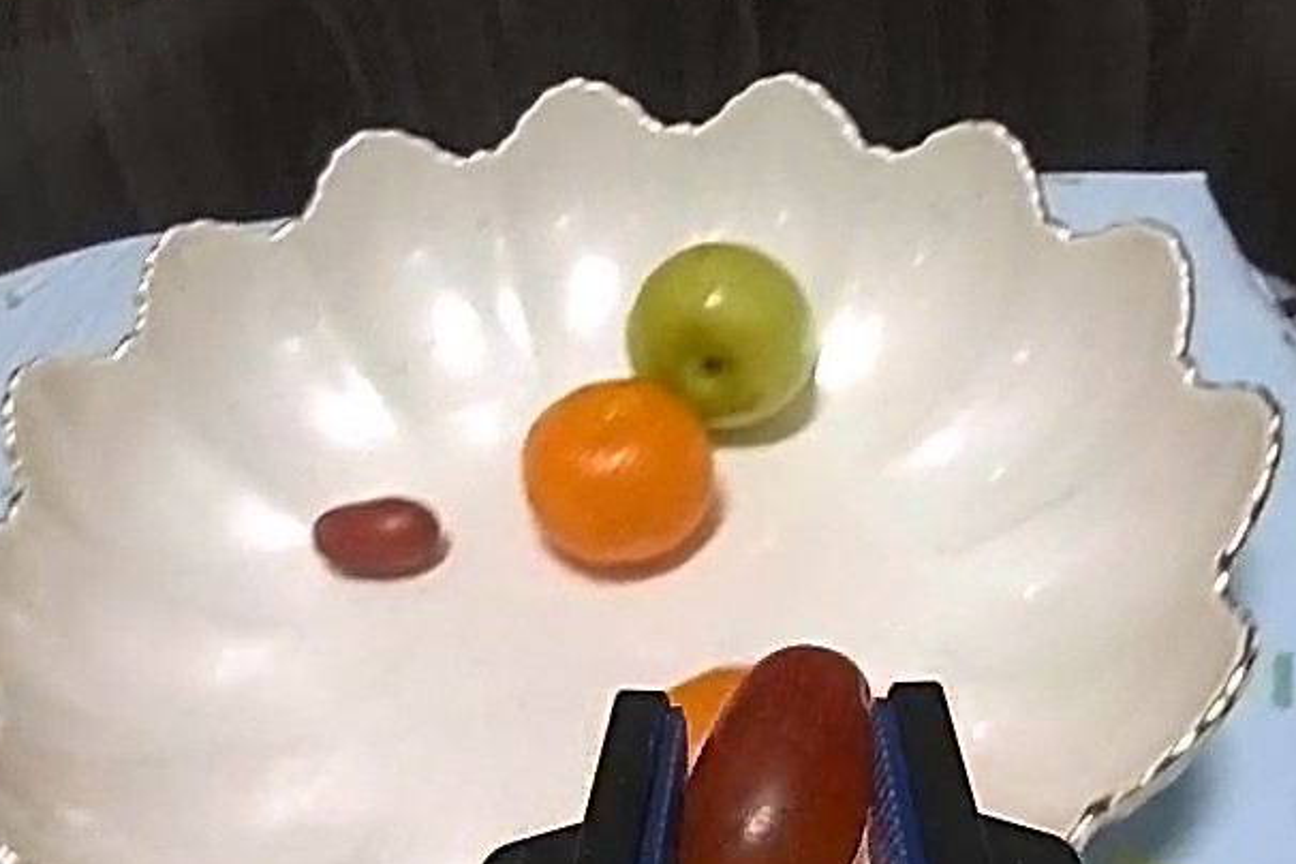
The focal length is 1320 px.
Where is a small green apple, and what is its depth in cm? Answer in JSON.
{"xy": [723, 321], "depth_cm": 32.0}
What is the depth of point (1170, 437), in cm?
26.9
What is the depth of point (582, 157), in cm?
37.1
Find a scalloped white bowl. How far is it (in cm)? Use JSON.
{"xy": [272, 764], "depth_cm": 26.9}
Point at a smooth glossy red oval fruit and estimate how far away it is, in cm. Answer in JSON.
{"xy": [770, 803], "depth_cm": 10.8}
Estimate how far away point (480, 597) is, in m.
0.307
